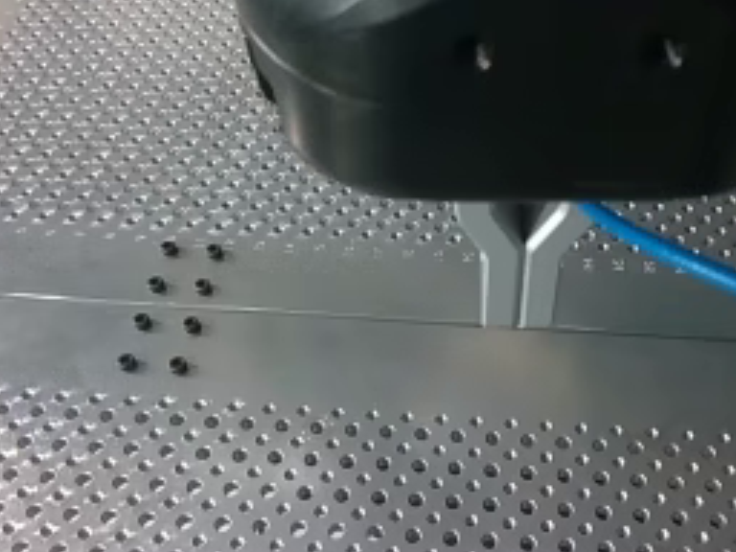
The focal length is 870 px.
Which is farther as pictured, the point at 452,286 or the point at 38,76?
the point at 38,76

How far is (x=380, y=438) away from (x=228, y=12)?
435 mm

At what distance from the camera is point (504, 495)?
1.524 ft

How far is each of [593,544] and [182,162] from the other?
391 millimetres

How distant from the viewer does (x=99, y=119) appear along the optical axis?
68.2cm

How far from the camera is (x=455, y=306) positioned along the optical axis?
0.549m

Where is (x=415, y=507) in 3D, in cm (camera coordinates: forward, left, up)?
(46.4, -2.5, -12.3)

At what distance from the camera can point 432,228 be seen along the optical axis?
0.593 meters

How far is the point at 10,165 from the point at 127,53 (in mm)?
143

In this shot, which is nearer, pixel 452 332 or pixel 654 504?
pixel 654 504

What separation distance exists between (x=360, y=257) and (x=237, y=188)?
0.111 metres

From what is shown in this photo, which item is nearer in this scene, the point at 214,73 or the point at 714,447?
the point at 714,447

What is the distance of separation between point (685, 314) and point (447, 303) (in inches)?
5.92

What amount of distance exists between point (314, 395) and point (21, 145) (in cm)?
31.5

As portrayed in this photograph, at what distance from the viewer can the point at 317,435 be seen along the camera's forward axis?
497 mm

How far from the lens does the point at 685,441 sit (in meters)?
0.478

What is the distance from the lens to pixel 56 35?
753 mm

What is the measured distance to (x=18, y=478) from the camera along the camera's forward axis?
494 mm

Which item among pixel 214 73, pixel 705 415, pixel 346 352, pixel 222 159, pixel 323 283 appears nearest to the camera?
pixel 705 415

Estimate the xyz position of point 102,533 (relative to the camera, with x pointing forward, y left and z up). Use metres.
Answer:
(0.469, 0.137, -0.133)

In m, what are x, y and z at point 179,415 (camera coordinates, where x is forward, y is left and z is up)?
(0.513, 0.107, -0.080)

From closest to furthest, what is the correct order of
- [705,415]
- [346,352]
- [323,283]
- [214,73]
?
[705,415]
[346,352]
[323,283]
[214,73]

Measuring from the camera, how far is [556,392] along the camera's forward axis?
504mm
